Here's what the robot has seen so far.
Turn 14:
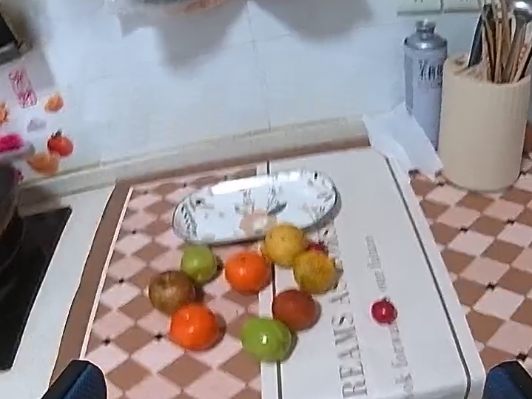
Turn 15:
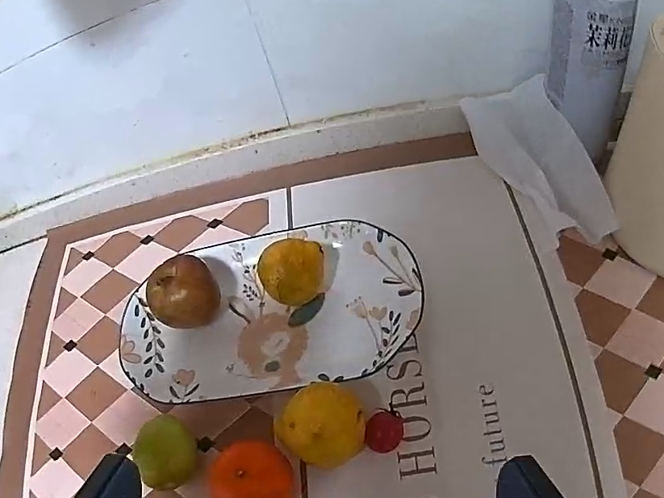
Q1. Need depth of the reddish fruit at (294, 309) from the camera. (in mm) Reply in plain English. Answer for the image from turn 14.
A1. Judging by eye, the reddish fruit at (294, 309) is 579 millimetres from the camera.

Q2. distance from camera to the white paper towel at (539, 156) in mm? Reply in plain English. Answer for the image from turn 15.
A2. The camera sees the white paper towel at (539, 156) at a depth of 436 millimetres.

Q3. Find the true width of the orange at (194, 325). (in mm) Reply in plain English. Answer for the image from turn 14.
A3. The orange at (194, 325) has a width of 69 millimetres.

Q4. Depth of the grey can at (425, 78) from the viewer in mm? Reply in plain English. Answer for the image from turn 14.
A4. The distance from the camera to the grey can at (425, 78) comes out to 758 millimetres.

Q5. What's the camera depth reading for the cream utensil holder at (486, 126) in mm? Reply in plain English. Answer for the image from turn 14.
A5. Judging by eye, the cream utensil holder at (486, 126) is 660 millimetres from the camera.

